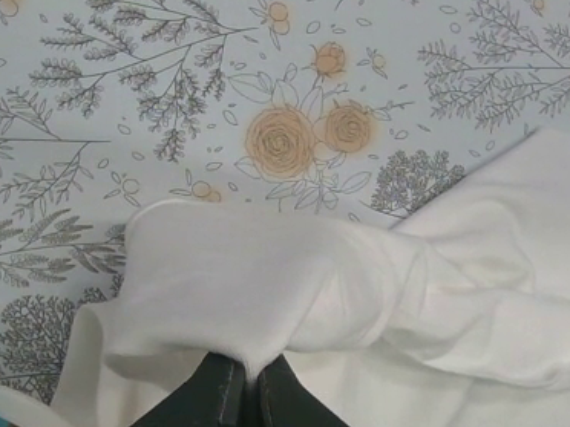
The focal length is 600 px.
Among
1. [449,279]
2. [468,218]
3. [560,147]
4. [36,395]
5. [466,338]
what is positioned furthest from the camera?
[560,147]

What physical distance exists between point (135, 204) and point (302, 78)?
0.115 m

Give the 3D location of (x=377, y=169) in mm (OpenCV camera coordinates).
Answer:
(53, -25, 352)

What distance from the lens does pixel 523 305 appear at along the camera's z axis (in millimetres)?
339

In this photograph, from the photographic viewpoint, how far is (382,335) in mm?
291

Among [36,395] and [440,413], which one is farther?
[440,413]

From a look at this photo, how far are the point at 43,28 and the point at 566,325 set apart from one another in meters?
0.327

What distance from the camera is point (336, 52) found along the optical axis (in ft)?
1.144

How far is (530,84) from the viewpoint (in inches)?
15.22

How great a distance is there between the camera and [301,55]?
1.123 ft

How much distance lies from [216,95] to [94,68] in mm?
64

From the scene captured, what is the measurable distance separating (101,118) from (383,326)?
174 mm

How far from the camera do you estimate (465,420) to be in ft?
1.113

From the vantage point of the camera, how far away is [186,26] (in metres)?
0.324

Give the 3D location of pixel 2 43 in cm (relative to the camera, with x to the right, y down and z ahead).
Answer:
(-13.9, -8.3, 29.6)

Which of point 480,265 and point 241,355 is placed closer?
point 241,355

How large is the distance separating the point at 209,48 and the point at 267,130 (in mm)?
53

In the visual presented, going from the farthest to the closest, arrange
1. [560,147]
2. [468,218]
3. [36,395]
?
[560,147] > [468,218] > [36,395]

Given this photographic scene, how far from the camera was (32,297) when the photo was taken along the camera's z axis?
0.291 metres

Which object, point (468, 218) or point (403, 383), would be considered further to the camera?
point (468, 218)

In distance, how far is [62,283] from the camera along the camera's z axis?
0.296 m

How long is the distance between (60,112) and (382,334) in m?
0.194

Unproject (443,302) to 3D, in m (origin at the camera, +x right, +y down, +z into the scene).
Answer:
(0.083, 0.047, 0.317)
